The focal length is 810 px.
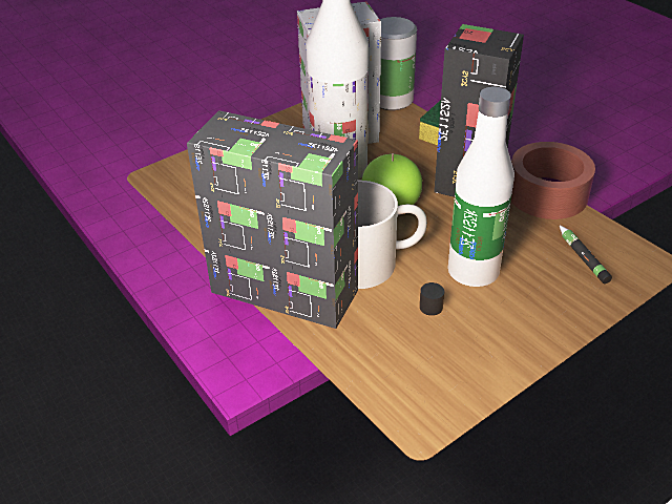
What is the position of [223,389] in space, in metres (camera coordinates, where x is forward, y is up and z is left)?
(0.818, -0.139, 0.114)

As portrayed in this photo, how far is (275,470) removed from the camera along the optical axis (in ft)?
5.319

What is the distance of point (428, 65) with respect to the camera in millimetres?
1320

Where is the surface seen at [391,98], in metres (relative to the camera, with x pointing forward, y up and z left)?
(1.197, 0.228, -0.082)

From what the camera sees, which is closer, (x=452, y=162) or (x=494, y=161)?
(x=494, y=161)

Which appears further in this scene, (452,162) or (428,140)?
(428,140)

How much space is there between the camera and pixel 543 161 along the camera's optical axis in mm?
1062

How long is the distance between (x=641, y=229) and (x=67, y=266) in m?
1.519

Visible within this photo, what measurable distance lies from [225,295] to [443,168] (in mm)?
325

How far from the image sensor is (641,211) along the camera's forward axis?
222.6 centimetres

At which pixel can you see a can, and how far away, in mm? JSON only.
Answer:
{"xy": [397, 63], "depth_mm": 1160}

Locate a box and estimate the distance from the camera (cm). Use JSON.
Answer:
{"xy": [462, 86], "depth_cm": 94.5}

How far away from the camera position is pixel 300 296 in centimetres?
86.6

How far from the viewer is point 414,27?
1151 mm

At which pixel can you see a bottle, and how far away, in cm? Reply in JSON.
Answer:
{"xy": [482, 195], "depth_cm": 83.9}

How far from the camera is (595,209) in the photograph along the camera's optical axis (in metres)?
1.027

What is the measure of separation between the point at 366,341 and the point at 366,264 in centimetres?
9.1

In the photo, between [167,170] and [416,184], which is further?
[167,170]

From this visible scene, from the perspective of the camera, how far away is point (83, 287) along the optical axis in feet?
6.692

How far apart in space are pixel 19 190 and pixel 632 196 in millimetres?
1849
